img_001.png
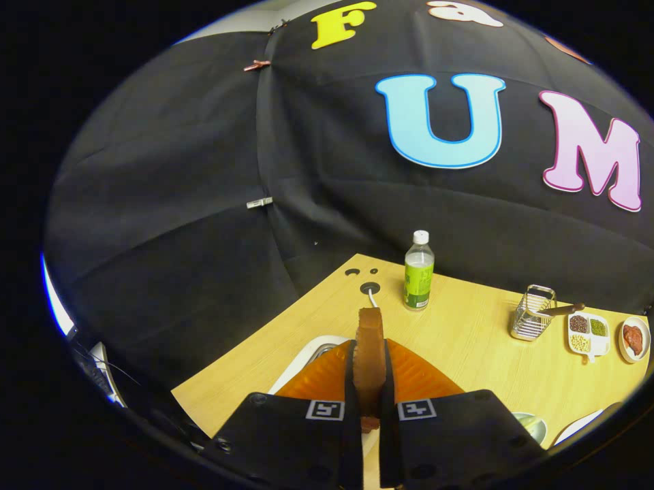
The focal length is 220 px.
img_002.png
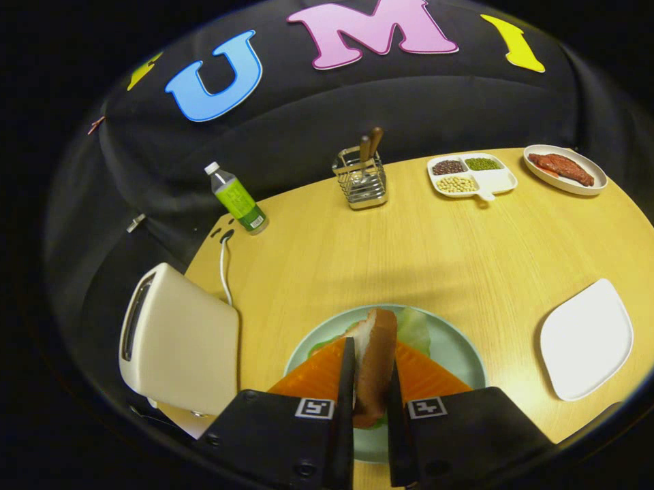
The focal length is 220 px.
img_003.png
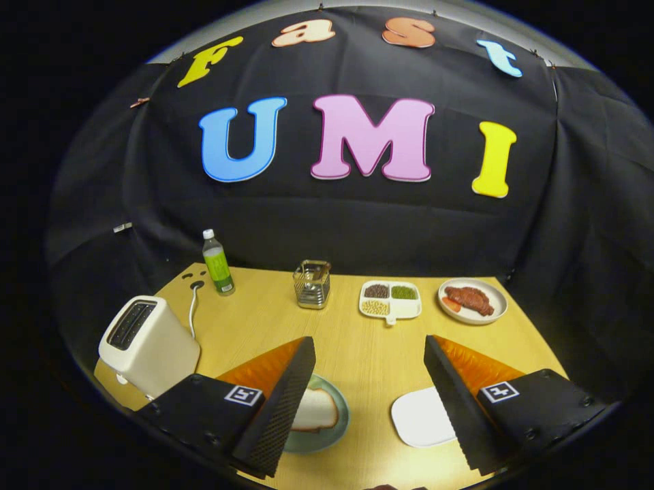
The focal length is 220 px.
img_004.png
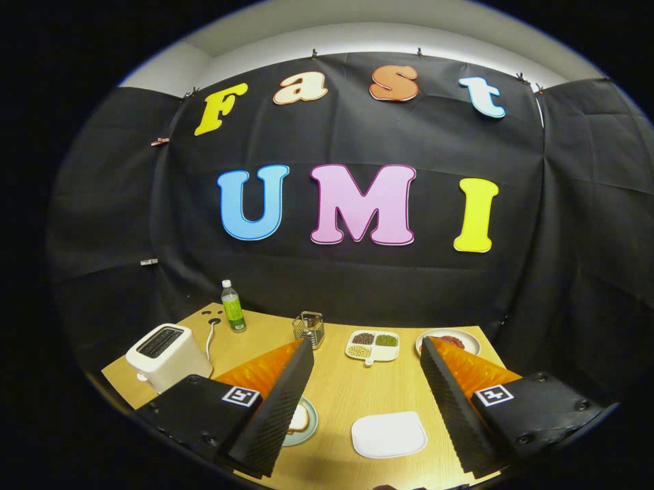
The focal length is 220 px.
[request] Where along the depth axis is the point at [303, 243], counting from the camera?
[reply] 0.805 metres
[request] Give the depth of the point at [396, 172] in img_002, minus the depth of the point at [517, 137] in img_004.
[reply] -0.093 metres
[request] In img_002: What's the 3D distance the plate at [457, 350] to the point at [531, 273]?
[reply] 0.136 metres
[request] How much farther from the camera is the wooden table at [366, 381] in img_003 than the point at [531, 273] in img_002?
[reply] 0.142 metres
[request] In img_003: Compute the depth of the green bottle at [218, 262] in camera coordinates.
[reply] 0.563 metres
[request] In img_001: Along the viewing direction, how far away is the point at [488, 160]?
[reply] 0.390 metres
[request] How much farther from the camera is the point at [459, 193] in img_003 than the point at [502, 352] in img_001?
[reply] 0.308 metres
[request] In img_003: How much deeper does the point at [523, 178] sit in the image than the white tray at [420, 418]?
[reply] 0.315 metres
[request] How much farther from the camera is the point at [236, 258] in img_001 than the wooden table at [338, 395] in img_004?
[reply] 0.366 metres
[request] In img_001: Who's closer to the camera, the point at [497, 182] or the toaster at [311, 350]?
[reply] The toaster at [311, 350]
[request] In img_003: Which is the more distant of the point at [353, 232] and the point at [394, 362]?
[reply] The point at [353, 232]
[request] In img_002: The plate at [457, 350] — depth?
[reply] 0.154 metres
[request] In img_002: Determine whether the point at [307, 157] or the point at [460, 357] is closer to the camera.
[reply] The point at [460, 357]
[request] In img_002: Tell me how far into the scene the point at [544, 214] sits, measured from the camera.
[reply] 0.208 metres
